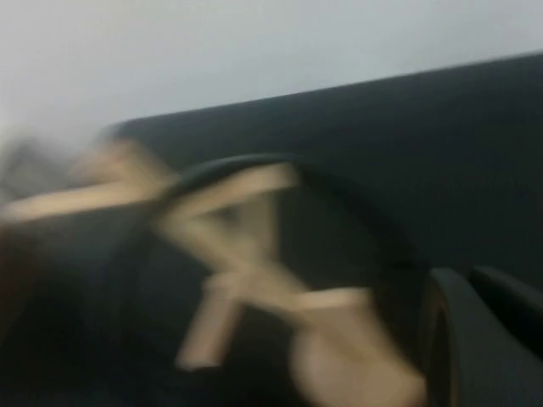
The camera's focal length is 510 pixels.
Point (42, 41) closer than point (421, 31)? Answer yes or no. No
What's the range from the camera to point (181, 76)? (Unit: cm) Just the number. 62.4
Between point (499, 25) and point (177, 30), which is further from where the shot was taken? point (177, 30)
